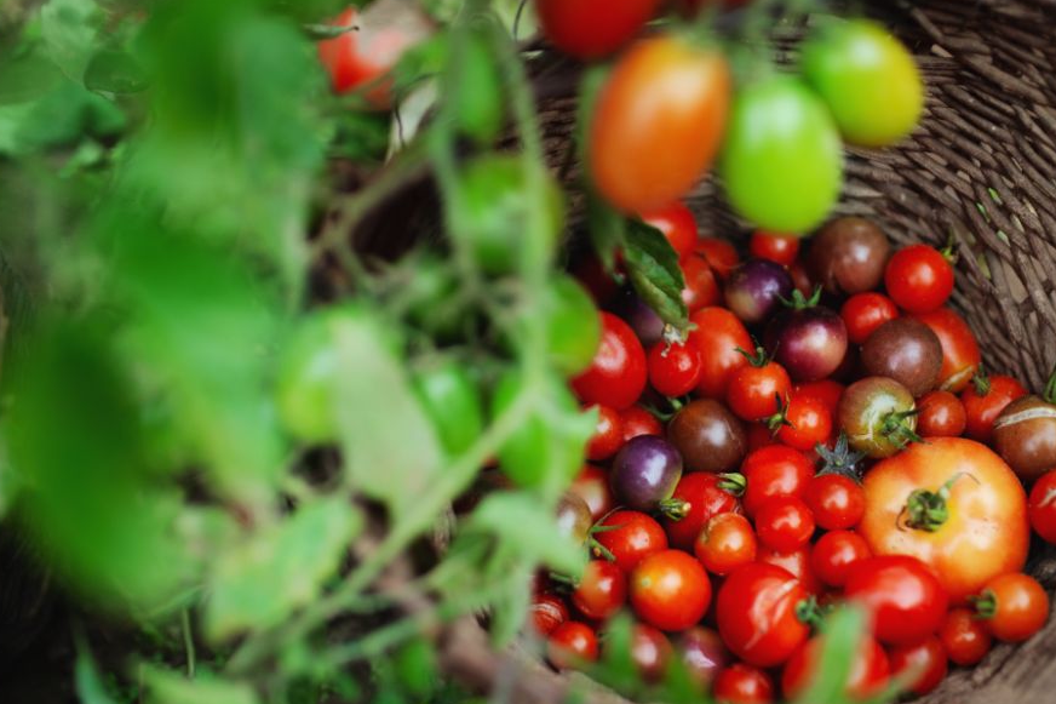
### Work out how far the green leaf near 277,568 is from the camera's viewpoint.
16.1 inches

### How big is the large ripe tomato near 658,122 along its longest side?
2.3 inches

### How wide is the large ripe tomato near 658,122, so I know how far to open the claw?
1.6 inches

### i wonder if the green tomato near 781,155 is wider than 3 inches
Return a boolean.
False

